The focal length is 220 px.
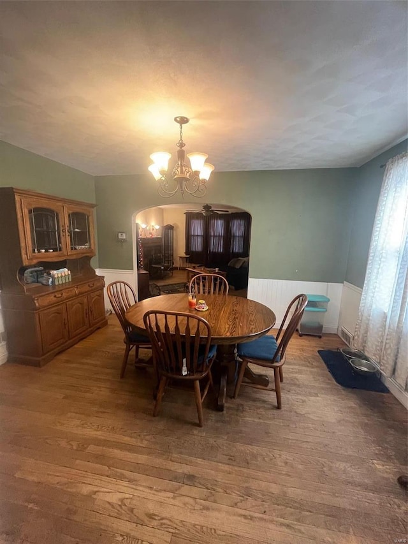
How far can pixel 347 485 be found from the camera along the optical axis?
54.6 inches

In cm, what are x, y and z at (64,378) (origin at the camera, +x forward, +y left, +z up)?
(234, 147, -112)

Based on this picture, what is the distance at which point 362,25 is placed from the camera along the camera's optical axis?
41.7 inches

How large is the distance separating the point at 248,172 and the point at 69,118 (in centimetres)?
248

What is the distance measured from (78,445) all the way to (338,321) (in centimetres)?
370

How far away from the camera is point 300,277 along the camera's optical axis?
3660 mm

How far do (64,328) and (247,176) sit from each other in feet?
11.2

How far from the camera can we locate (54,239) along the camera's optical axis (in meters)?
2.87

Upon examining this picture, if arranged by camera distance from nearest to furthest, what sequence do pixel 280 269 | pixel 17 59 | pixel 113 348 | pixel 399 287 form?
pixel 17 59, pixel 399 287, pixel 113 348, pixel 280 269

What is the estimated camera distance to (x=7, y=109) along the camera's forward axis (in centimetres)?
184

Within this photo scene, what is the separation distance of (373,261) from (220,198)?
2280 millimetres

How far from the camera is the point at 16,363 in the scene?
8.52 feet

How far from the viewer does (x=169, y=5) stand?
3.23 ft

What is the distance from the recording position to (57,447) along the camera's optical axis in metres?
1.60

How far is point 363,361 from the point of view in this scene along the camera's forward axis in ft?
8.31

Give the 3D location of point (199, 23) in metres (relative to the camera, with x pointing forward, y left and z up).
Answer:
(1.06, 0.02, 1.19)

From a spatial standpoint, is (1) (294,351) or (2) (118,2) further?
(1) (294,351)

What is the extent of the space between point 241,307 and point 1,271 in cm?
271

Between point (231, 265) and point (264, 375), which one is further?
point (231, 265)

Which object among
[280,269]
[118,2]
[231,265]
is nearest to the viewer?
[118,2]

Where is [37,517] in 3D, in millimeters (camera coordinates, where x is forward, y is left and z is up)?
(1209, 908, -1337)

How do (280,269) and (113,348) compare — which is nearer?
(113,348)

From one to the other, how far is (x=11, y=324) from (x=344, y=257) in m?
4.59
